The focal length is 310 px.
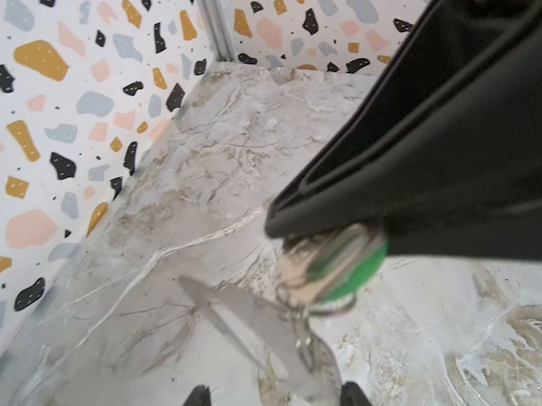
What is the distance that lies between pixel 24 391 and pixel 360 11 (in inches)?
28.39

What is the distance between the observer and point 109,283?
422mm

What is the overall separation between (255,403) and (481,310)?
0.255 meters

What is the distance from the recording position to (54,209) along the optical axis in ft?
1.480

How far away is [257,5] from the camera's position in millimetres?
633

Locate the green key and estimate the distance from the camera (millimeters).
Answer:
[358,274], 58 millimeters

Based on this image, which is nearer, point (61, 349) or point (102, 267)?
point (61, 349)

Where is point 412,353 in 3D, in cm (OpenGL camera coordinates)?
(14.6, -14.6, -30.9)

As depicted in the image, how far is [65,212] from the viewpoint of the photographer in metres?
0.468

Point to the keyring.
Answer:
[261,329]

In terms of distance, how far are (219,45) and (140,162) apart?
1.019 feet

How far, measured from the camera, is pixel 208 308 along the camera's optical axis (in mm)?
375

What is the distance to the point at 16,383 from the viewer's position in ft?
1.201

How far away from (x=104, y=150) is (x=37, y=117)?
0.103 meters

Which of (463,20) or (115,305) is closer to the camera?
(463,20)

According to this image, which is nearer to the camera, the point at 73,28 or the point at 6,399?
the point at 6,399

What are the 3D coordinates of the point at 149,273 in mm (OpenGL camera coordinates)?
(-165, -91, -418)

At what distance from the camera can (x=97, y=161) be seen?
502mm

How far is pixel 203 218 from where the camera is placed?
1.492 ft
